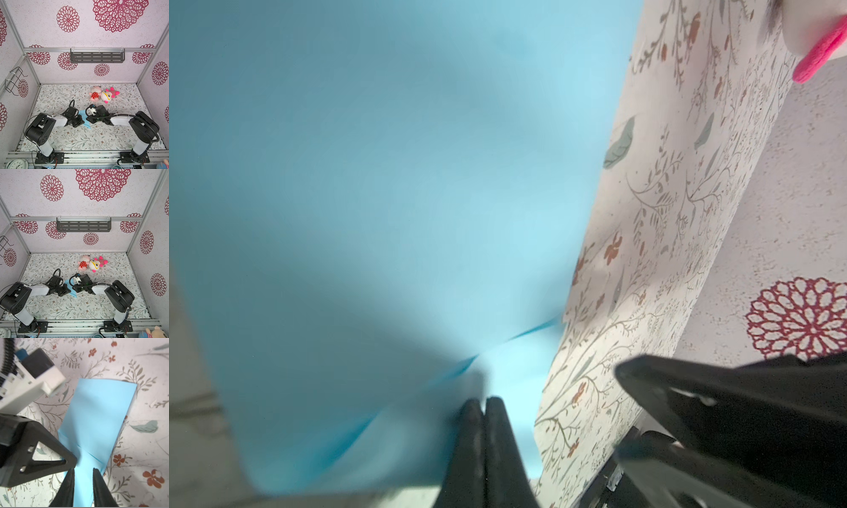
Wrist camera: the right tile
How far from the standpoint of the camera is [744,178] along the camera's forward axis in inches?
19.11

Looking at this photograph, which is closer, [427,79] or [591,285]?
[427,79]

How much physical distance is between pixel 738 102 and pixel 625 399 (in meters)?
0.30

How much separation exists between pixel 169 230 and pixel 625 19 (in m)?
0.11

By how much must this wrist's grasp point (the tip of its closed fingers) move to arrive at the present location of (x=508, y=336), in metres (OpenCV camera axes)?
(0.008, -0.024, 0.001)

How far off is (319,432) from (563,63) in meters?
0.10

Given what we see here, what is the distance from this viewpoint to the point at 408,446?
0.248 feet

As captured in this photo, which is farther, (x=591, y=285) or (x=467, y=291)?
(x=591, y=285)

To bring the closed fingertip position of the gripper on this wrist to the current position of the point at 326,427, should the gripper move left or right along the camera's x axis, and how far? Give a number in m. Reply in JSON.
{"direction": "left", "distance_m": 0.029}

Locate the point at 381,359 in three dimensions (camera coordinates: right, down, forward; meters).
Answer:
(-0.028, 0.022, 0.061)

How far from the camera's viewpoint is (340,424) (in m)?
0.06

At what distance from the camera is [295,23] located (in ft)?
0.11

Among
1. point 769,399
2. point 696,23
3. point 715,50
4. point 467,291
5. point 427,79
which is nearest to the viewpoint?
point 427,79

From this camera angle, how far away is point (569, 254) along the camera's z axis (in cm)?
10.9

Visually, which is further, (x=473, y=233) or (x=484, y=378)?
(x=484, y=378)

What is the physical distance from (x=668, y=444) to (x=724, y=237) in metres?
0.66

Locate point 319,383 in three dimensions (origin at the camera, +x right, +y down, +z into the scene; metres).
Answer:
(-0.036, 0.023, 0.052)

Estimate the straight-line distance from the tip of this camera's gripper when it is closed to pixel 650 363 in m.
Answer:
0.06

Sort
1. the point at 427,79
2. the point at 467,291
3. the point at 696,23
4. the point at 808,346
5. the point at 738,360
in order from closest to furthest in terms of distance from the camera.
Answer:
the point at 427,79
the point at 467,291
the point at 696,23
the point at 808,346
the point at 738,360

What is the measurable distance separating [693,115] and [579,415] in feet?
0.63

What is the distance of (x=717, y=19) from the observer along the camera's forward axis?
0.15 metres

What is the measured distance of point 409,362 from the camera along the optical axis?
0.219 ft

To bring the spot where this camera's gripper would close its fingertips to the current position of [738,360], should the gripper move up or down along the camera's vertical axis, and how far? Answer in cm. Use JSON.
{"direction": "down", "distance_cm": 14.6}

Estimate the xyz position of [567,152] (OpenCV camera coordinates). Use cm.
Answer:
(1.7, -2.8, 8.4)

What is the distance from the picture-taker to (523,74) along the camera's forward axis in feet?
0.21

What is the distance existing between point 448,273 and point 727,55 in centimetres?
21.4

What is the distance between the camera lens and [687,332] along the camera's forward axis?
0.65 m
